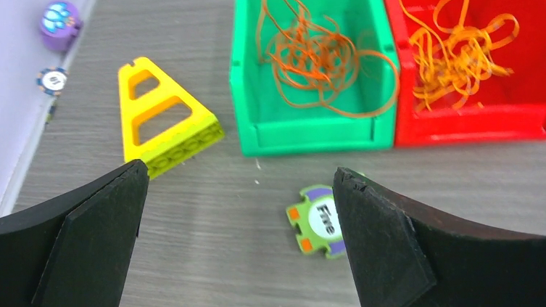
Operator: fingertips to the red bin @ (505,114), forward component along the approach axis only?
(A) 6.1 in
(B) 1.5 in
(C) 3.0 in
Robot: C
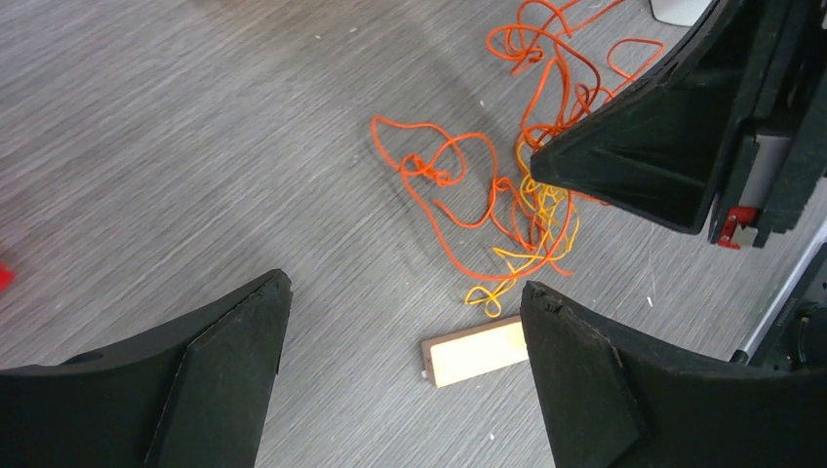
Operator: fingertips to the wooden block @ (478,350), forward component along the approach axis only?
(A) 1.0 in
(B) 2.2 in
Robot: A
